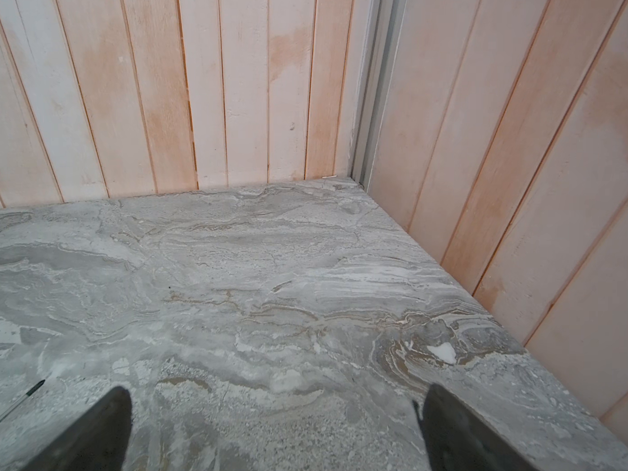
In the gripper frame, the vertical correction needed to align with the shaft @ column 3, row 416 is 10.2 centimetres down.
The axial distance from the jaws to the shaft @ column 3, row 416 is 6.4 centimetres.
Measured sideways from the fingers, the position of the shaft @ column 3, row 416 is 17.6 centimetres to the left.
